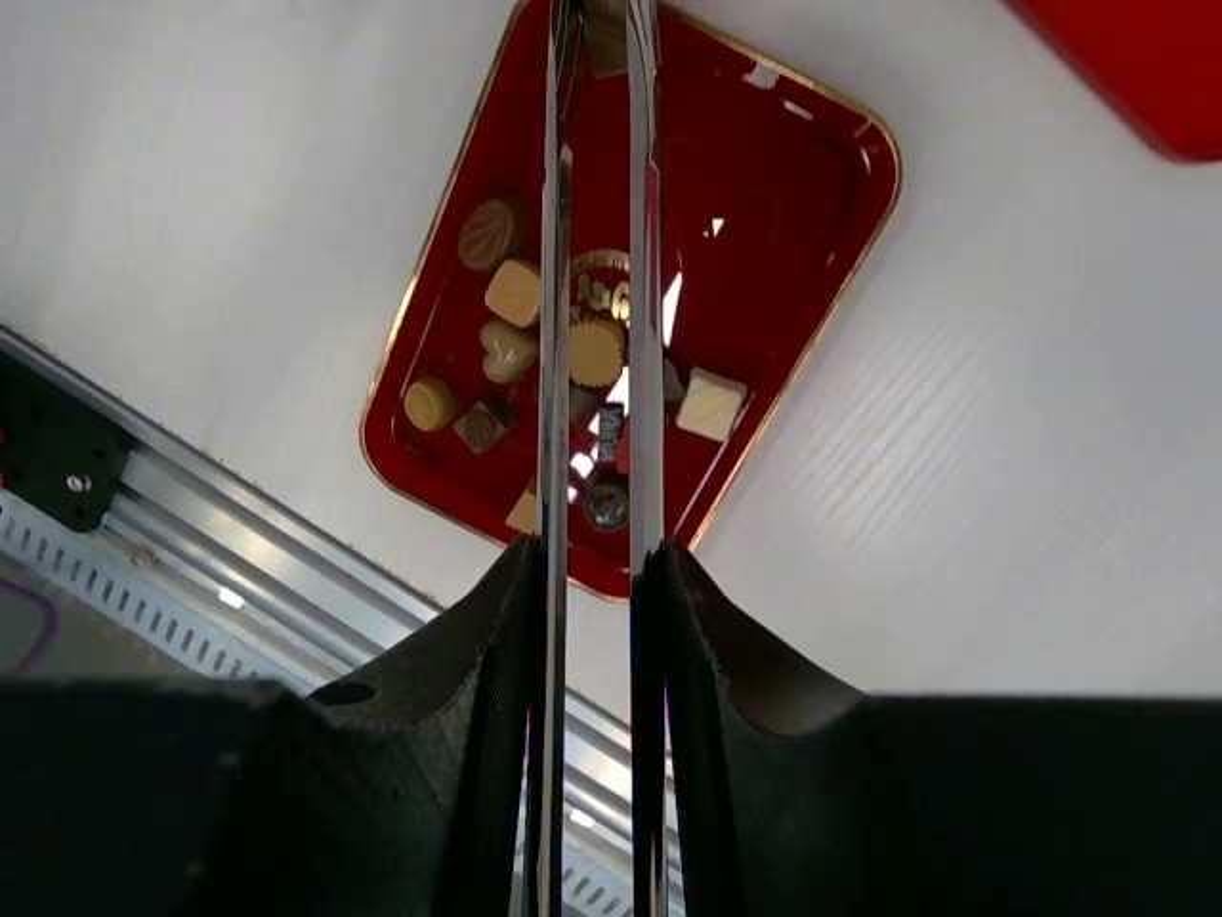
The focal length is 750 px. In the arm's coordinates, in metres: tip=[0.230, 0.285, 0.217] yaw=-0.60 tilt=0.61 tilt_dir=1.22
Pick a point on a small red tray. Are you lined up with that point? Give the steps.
Small red tray: at (778, 170)
Spot straight below the gripper: (680, 380)
Gap right in the picture: about 0.037 m
Gap up in the picture: about 0.087 m
Picture right, in the arm's axes = (cos(yaw), sin(yaw)) = (cos(-0.60), sin(-0.60)) = (0.825, -0.565)
Picture up, in the arm's axes = (-sin(yaw), cos(yaw)) = (0.565, 0.825)
Move = gap right * picture right + gap up * picture up = 0.037 * (0.825, -0.565) + 0.087 * (0.565, 0.825) = (0.080, 0.051) m
New position = tip + move = (0.230, 0.285) + (0.080, 0.051) = (0.310, 0.336) m
Length of the move = sqrt(0.080^2 + 0.051^2) = 0.095 m
Lined up (within 0.02 m)? 0.095 >= 0.02, so no
